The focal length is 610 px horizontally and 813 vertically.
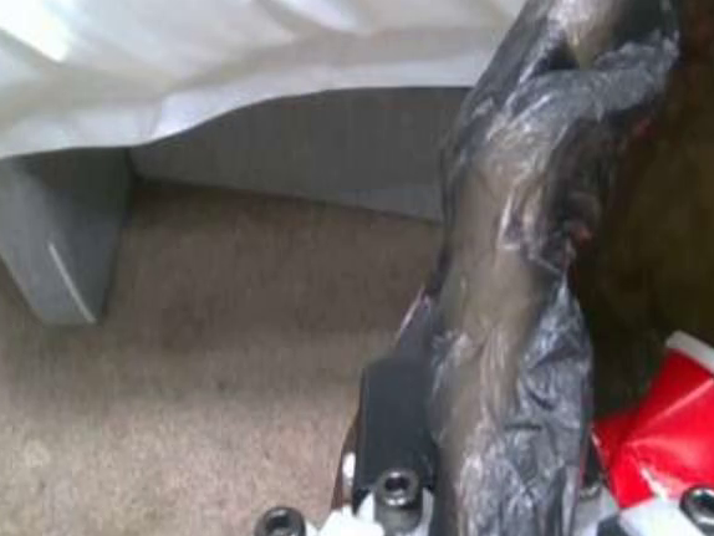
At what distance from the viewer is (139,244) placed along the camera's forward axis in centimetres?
50.9

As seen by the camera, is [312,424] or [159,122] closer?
[159,122]

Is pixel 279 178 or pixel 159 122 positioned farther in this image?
pixel 279 178

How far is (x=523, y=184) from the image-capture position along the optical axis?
0.329 ft

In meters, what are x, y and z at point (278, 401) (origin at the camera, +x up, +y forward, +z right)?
(-0.073, 0.443, -0.057)

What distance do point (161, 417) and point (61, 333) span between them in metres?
0.099

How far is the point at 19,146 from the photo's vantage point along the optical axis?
324mm

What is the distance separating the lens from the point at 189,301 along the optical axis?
484mm

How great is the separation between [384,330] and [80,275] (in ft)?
0.732

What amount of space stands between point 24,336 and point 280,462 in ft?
0.697

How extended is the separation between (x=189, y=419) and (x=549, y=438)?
0.379 meters

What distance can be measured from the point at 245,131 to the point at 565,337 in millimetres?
410

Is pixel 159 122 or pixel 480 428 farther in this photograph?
pixel 159 122

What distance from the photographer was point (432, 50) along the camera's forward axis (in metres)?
0.277

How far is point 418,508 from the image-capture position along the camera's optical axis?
0.325 feet

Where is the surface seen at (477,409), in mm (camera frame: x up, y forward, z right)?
(-17, 96, 20)

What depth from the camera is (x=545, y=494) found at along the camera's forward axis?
0.092 meters

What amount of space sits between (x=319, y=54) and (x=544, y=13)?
0.577ft

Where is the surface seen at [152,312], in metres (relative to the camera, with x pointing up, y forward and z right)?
(-0.027, 0.480, -0.158)

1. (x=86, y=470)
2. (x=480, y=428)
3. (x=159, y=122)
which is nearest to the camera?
(x=480, y=428)

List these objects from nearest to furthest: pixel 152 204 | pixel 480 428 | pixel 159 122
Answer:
1. pixel 480 428
2. pixel 159 122
3. pixel 152 204

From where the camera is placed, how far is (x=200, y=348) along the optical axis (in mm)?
465

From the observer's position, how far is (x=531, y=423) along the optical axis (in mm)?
95
